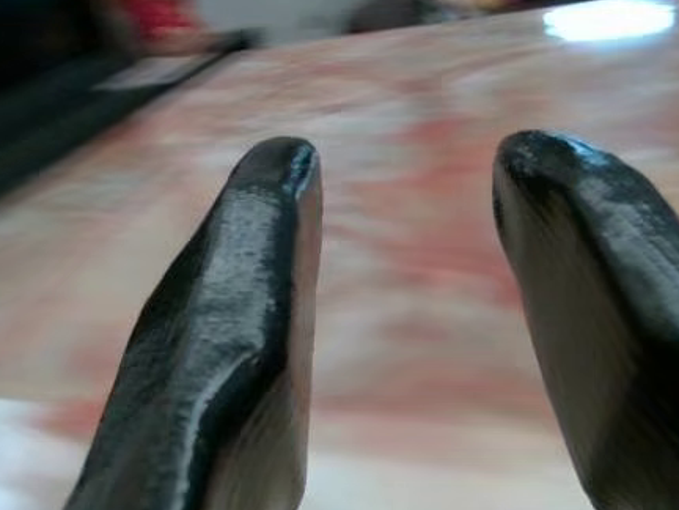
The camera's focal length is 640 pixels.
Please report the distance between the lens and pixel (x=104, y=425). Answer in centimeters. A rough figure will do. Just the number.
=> 6
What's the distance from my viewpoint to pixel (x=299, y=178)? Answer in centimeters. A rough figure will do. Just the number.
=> 8
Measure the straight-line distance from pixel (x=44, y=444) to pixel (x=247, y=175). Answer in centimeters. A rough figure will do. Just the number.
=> 20
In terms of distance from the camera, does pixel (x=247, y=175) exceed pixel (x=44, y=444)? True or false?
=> False.
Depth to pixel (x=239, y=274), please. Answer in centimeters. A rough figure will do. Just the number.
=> 6
